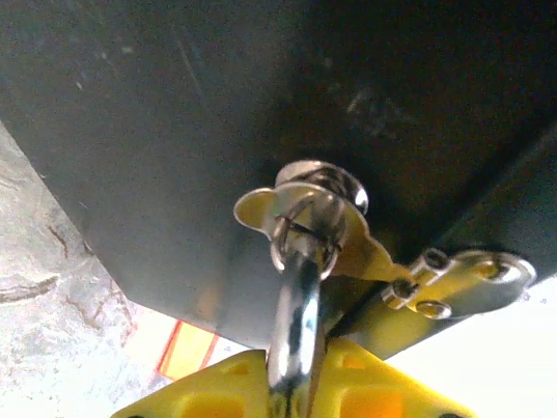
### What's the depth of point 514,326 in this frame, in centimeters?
66.6 cm.

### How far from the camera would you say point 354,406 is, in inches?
2.7 in.

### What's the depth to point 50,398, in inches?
6.2 in.

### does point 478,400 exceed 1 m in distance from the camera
No.

